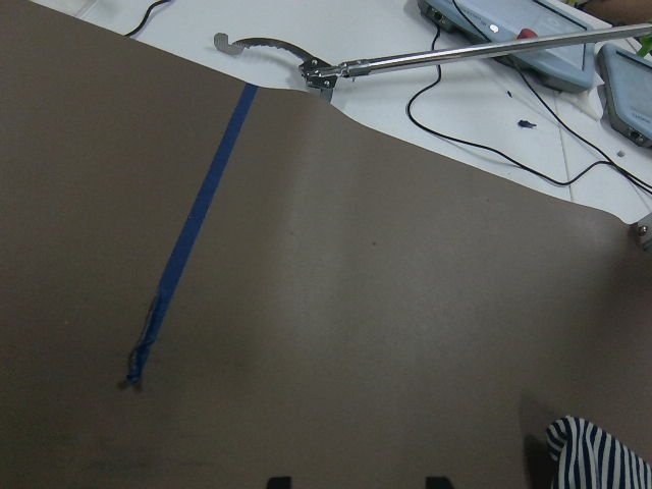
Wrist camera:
What's the distance to the spot at x=347, y=382 from the camera position? Tell me briefly. It's about 27.9 cm away.
Find which of the spot at x=304, y=418 and the spot at x=391, y=103 lies farther from the camera. Tell me briefly. The spot at x=391, y=103.
how far apart the spot at x=347, y=382 and the spot at x=584, y=234
Tell me briefly. About 26.7 cm, straight-line.
Farther one, the spot at x=180, y=180 or the spot at x=584, y=234? Tell me briefly. That would be the spot at x=584, y=234.
